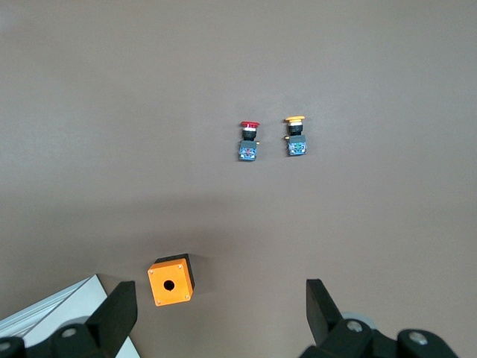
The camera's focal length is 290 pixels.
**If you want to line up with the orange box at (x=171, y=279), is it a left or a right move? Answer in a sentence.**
To grasp the orange box at (x=171, y=279), the jaws have to slide left.

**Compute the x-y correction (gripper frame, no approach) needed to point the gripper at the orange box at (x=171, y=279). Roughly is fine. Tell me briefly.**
Go 12 cm left and 18 cm down.

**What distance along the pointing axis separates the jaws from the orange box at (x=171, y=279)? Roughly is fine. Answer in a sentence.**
The approach depth from the fingertips to the orange box at (x=171, y=279) is about 39 cm.

